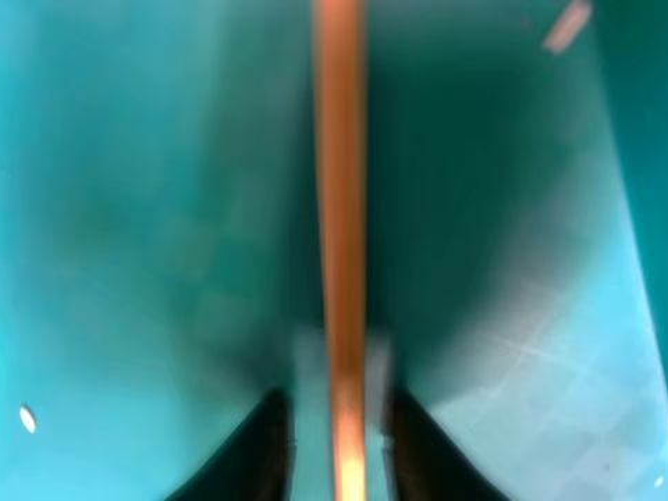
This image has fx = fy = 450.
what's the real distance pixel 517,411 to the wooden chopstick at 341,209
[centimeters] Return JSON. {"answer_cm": 5.6}
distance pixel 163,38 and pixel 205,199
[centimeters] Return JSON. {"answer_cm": 2.8}
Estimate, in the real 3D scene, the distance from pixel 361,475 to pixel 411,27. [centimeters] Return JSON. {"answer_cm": 8.8}
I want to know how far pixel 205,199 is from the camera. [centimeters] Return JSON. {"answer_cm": 8.3}
